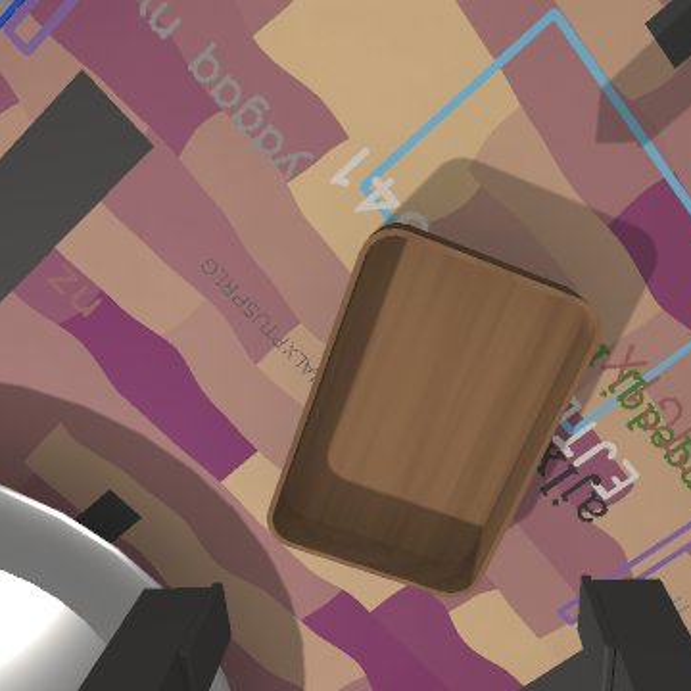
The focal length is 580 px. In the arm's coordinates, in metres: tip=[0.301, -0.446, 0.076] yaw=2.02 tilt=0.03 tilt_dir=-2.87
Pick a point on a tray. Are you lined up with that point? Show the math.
Tray: pixel (430, 411)
Spot straight below the gripper: (413, 416)
Offset right in the picture ≈ 0.006 m
Offset up in the picture ≈ 0.001 m
Picture right, in the arm's axes = (cos(yaw), sin(yaw)) = (cos(2.02), sin(2.02)) = (-0.434, 0.901)
Picture up, in the arm's axes = (-sin(yaw), cos(yaw)) = (-0.901, -0.434)
Move = offset right * picture right + offset up * picture up = 0.006 * (-0.434, 0.901) + 0.001 * (-0.901, -0.434) = (-0.004, 0.005) m
Goal = tip + move = (0.301, -0.446) + (-0.004, 0.005) = (0.297, -0.441) m
Length of the move = sqrt((-0.004)^2 + 0.005^2) = 0.006 m
Lined up (within 0.02 m)? 0.006 < 0.02, so yes
